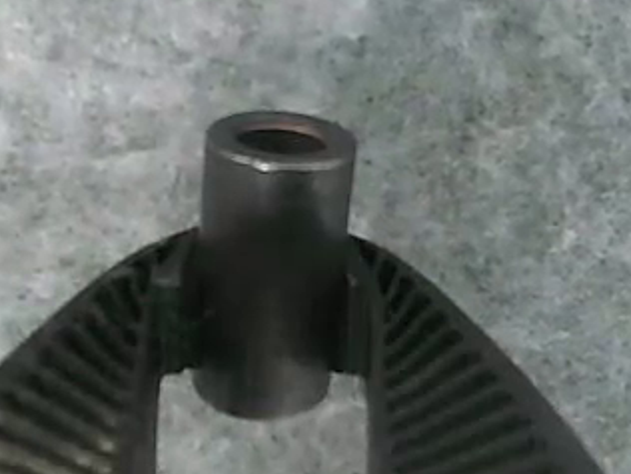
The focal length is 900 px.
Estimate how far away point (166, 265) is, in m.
0.117
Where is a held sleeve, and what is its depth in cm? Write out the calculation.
Position in the image: (270, 205)
Edge pixels: (265, 419), (271, 111)
Span in the image = sqrt((271 - 265)^2 + (419 - 111)^2) = 308 px
Physical span ≈ 4.0 cm
Distance = focal length * physical span / span in the image = 900 * 4.0 / 308 = 11.7 cm
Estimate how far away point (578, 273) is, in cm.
14.7
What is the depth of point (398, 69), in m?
0.143
